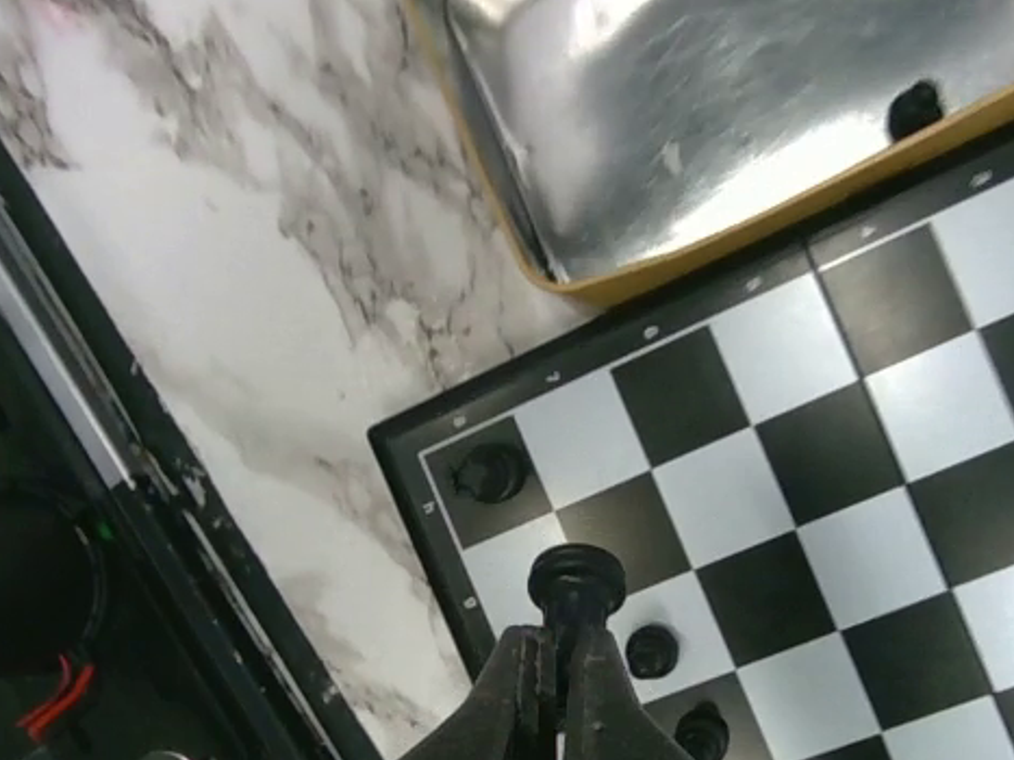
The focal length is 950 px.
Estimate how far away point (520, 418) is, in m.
0.280
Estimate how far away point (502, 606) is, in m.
0.287
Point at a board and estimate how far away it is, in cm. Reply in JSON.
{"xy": [893, 487], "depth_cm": 26.0}
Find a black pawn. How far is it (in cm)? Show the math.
Pixel: (491, 474)
Edge pixels: (452, 473), (528, 473)
Size in the image = 528 - 452 = 76 px
Actual size ≈ 2.2 cm
Depth = focal length * actual size / size in the image = 950 * 2.2 / 76 = 27.5 cm
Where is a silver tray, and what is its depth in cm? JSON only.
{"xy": [663, 111], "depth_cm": 27.6}
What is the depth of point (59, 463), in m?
0.326
